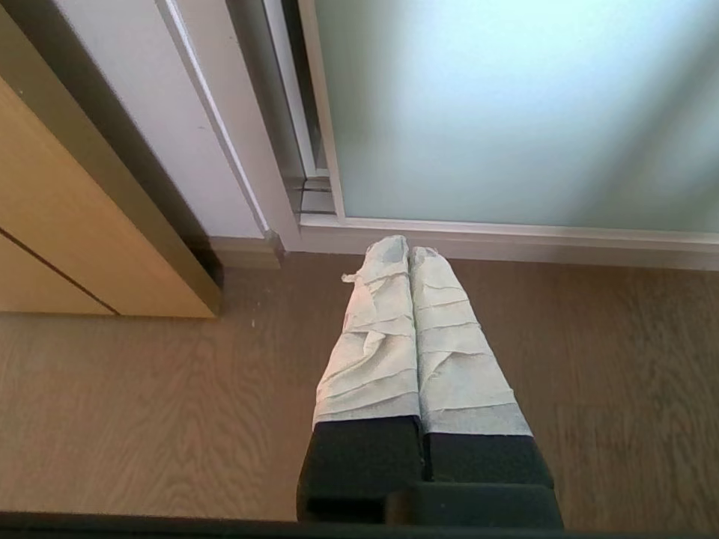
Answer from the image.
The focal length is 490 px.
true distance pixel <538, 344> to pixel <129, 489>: 592 millimeters
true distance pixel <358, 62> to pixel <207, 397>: 486 millimeters
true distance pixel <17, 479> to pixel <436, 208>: 679 millimeters
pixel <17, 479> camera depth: 649 millimeters
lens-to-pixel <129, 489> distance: 635 millimeters
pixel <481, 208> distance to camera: 667 millimeters
